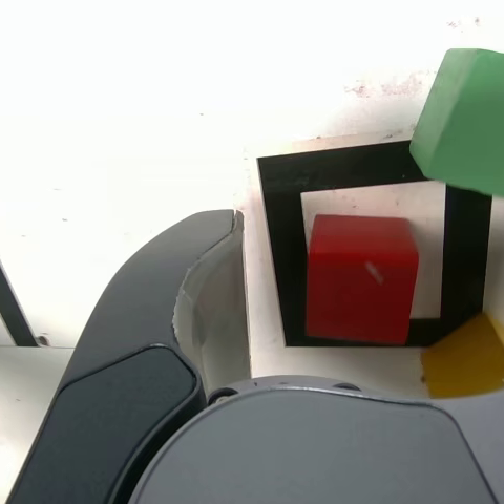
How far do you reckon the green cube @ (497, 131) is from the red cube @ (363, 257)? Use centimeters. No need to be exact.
Around 6 cm, point to point.

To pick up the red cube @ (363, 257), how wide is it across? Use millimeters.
I'd say 40 mm.

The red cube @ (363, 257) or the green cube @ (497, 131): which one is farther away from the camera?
The red cube, I'd say.

